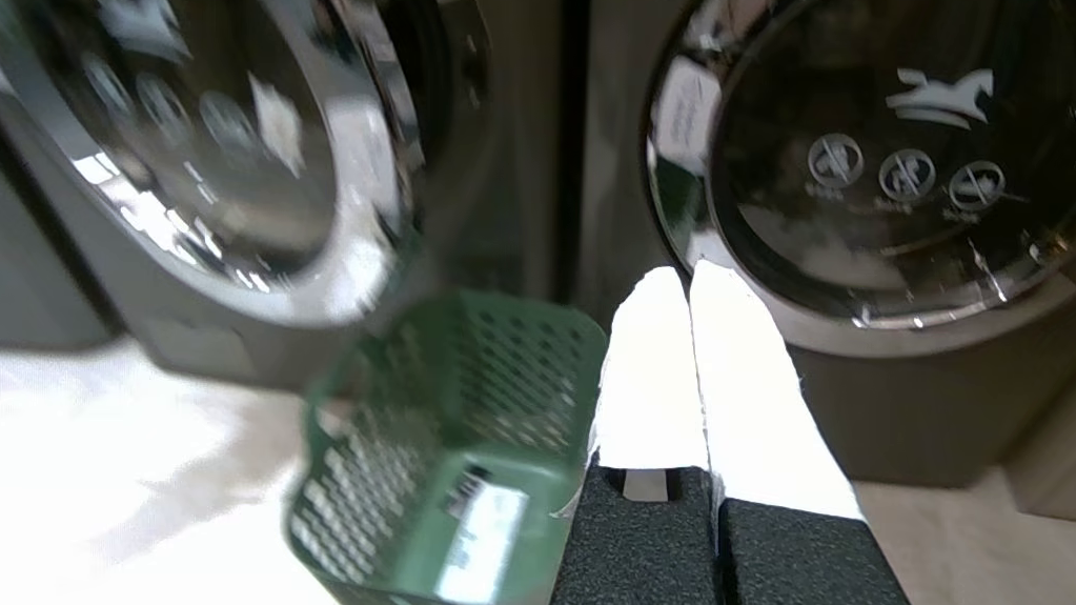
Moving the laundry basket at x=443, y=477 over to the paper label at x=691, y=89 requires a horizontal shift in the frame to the right.
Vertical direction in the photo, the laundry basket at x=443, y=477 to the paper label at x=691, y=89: up.
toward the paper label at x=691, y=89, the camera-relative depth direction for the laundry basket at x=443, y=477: closer
